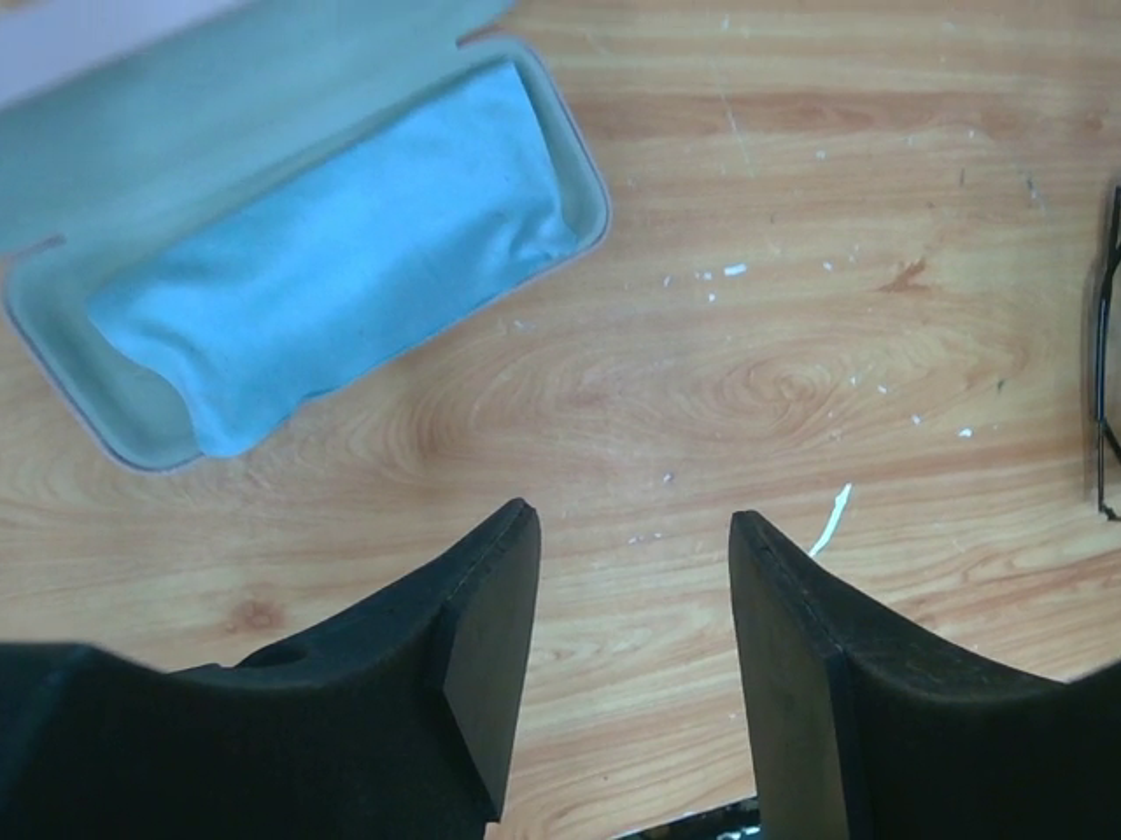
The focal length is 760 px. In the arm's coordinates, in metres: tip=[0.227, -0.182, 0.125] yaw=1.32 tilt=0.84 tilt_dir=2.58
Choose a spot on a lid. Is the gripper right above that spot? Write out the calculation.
Lid: pixel (44, 147)
Where the gripper would land: (527, 453)
Error right in the picture ≈ -0.134 m
Error up in the picture ≈ 0.087 m
Picture right, in the arm's axes = (cos(yaw), sin(yaw)) = (cos(1.32), sin(1.32)) = (0.248, 0.969)
Picture up, in the arm's axes = (-sin(yaw), cos(yaw)) = (-0.969, 0.248)
Move = error right * picture right + error up * picture up = -0.134 * (0.248, 0.969) + 0.087 * (-0.969, 0.248) = (-0.118, -0.108) m
New position = tip + move = (0.227, -0.182) + (-0.118, -0.108) = (0.109, -0.290) m
Length of the move = sqrt((-0.118)^2 + (-0.108)^2) = 0.160 m
Lined up (within 0.02 m)? 0.160 >= 0.02, so no
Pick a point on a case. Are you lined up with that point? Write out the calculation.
Case: pixel (142, 121)
Where the gripper would land: (527, 453)
Error right in the picture ≈ -0.110 m
Error up in the picture ≈ 0.096 m
Picture right, in the arm's axes = (cos(yaw), sin(yaw)) = (cos(1.32), sin(1.32)) = (0.248, 0.969)
Picture up, in the arm's axes = (-sin(yaw), cos(yaw)) = (-0.969, 0.248)
Move = error right * picture right + error up * picture up = -0.110 * (0.248, 0.969) + 0.096 * (-0.969, 0.248) = (-0.120, -0.083) m
New position = tip + move = (0.227, -0.182) + (-0.120, -0.083) = (0.107, -0.265) m
Length of the move = sqrt((-0.120)^2 + (-0.083)^2) = 0.146 m
Lined up (within 0.02 m)? 0.146 >= 0.02, so no
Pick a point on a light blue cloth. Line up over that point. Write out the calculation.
Light blue cloth: pixel (293, 296)
Where the gripper would land: (527, 453)
Error right in the picture ≈ -0.071 m
Error up in the picture ≈ 0.049 m
Picture right, in the arm's axes = (cos(yaw), sin(yaw)) = (cos(1.32), sin(1.32)) = (0.248, 0.969)
Picture up, in the arm's axes = (-sin(yaw), cos(yaw)) = (-0.969, 0.248)
Move = error right * picture right + error up * picture up = -0.071 * (0.248, 0.969) + 0.049 * (-0.969, 0.248) = (-0.065, -0.057) m
New position = tip + move = (0.227, -0.182) + (-0.065, -0.057) = (0.162, -0.239) m
Length of the move = sqrt((-0.065)^2 + (-0.057)^2) = 0.086 m
Already lined up (within 0.02 m)? 0.086 >= 0.02, so no
